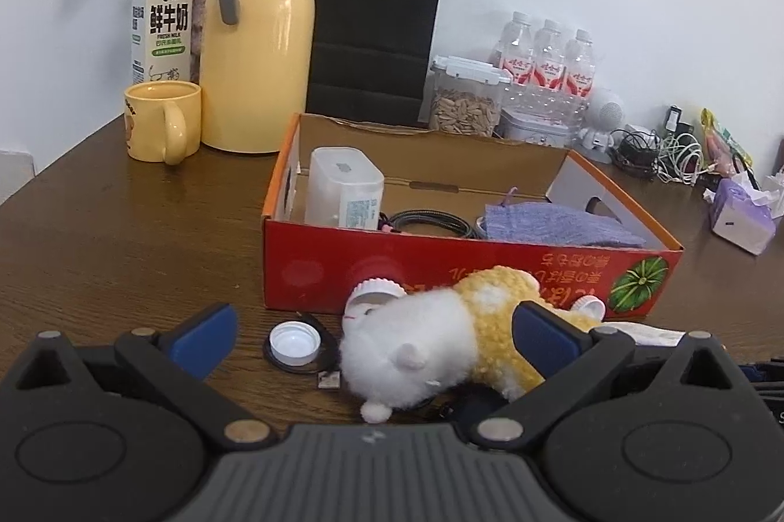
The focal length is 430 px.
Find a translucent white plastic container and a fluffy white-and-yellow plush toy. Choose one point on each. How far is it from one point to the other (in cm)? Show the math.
Translucent white plastic container: pixel (347, 186), depth ≈ 28.5 cm
Fluffy white-and-yellow plush toy: pixel (414, 346), depth ≈ 18.7 cm
Offset in the image plane ≈ 8.3 cm
Depth offset = 28.5 - 18.7 = 9.8 cm
Total distance = √(offset in the image plane² + depth offset²) = √(8.3² + 9.8²) = 12.8 cm
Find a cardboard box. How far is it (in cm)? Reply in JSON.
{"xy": [314, 267], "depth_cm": 26.4}
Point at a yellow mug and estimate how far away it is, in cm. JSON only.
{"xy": [163, 110], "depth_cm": 42.2}
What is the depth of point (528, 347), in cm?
12.3
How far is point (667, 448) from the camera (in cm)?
4.6
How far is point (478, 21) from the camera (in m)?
0.694
